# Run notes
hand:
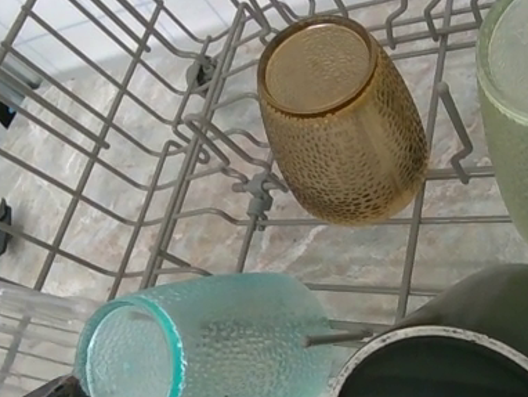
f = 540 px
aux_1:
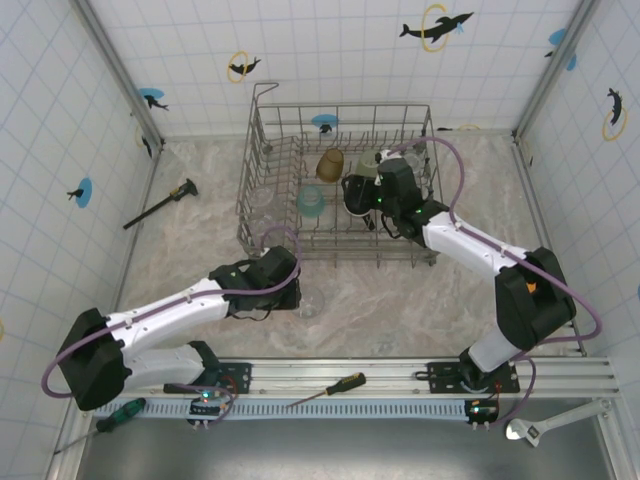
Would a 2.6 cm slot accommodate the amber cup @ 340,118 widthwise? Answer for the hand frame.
No
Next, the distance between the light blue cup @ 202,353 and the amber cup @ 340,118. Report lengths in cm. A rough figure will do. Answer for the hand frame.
10
